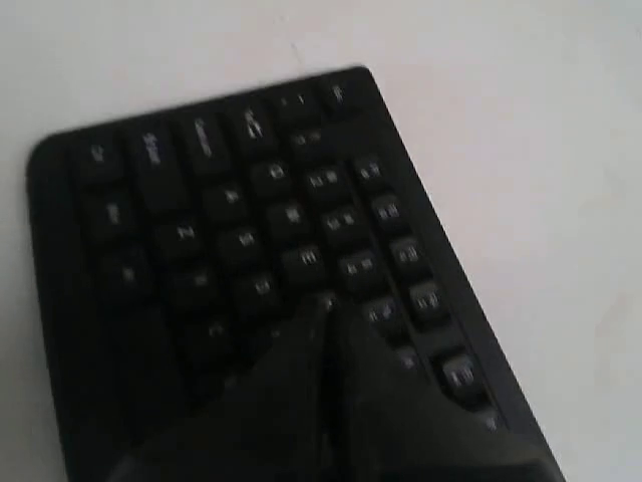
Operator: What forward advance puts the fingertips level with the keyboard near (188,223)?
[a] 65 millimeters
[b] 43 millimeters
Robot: a
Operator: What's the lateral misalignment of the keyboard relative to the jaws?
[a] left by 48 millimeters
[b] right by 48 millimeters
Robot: a
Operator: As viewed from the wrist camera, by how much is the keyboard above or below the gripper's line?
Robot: up by 11 millimeters
